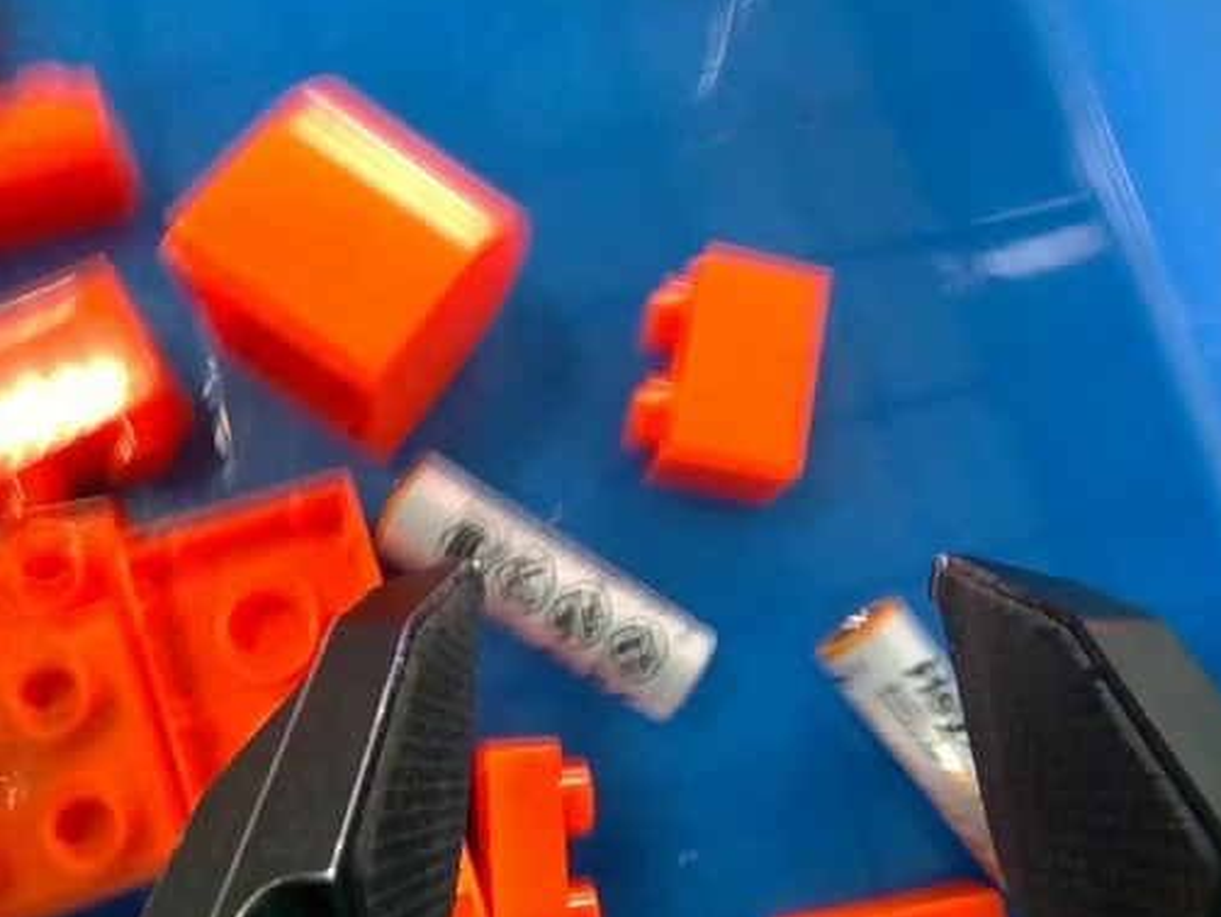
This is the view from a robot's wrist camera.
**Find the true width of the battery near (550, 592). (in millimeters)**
15 mm

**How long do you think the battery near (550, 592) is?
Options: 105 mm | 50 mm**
50 mm

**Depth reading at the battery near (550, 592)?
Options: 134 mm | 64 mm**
134 mm

